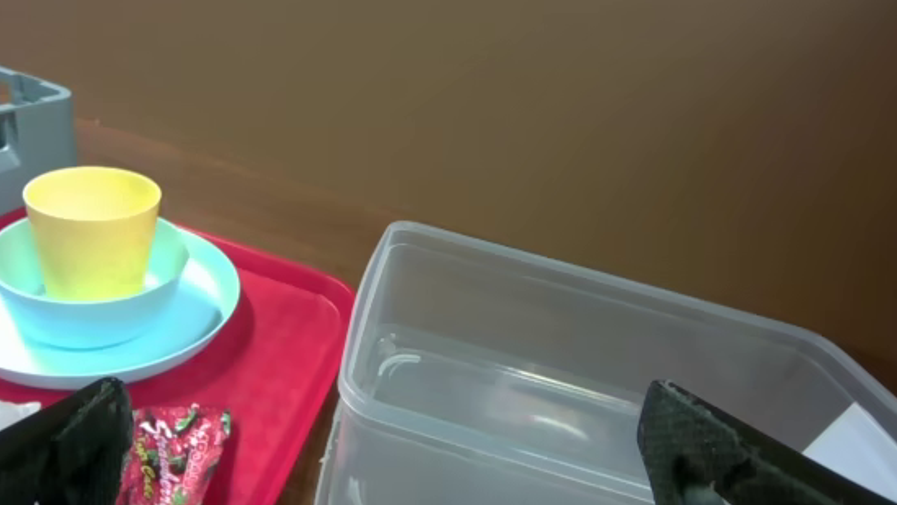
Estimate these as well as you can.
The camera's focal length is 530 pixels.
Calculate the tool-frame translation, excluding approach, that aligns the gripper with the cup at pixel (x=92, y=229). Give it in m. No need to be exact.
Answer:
0.17 m to the left, 0.06 m down
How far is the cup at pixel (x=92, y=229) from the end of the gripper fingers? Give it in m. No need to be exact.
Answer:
0.27 m
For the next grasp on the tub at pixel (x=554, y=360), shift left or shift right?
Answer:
Right
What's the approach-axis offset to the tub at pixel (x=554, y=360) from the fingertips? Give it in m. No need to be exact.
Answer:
0.24 m
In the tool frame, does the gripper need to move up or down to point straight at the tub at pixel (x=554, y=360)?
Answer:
Down
